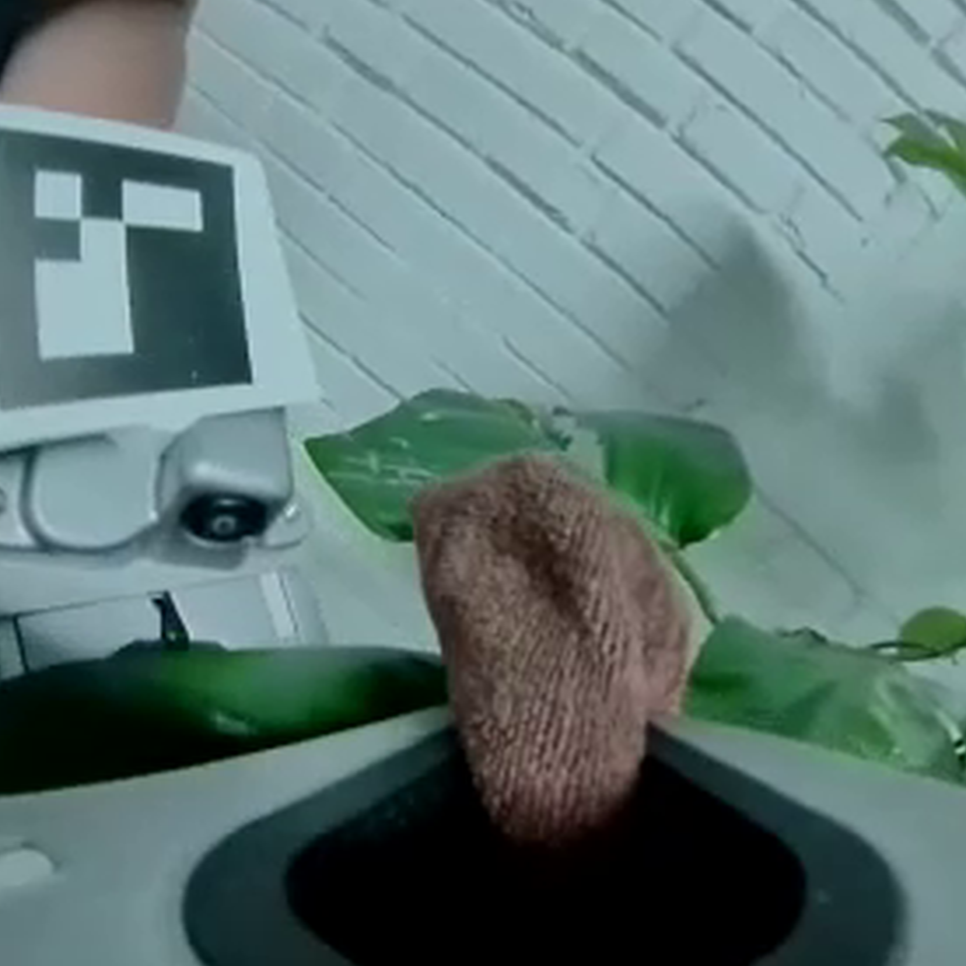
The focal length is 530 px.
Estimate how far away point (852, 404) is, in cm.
48.1
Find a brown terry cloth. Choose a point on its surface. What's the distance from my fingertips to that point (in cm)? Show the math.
Where the fingertips would meet: at (523, 688), depth: about 10.7 cm
Brown terry cloth: at (558, 610), depth: about 8.8 cm
Ahead = object depth - fingertip depth = 8.8 - 10.7 = -1.9 cm
Right of the fingertips: about 0.7 cm
Down from the fingertips: about -2.4 cm
Distance = sqrt(ahead^2 + right^2 + down^2) = sqrt((-1.9)^2 + 0.7^2 + (-2.4)^2) = 3.1 cm
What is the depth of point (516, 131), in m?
0.46
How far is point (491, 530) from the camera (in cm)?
10.0
